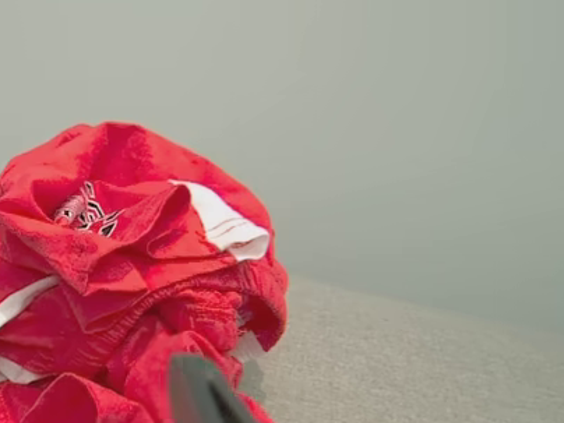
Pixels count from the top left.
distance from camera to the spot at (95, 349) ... 270 millimetres
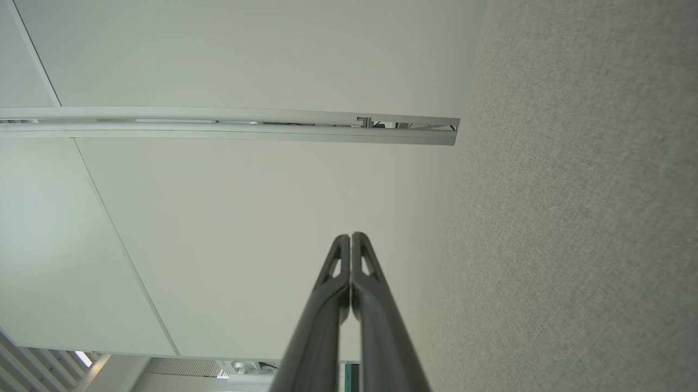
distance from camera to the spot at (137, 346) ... 1031 millimetres
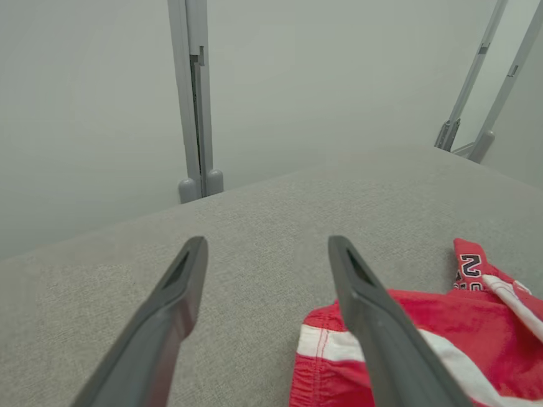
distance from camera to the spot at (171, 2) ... 511 millimetres
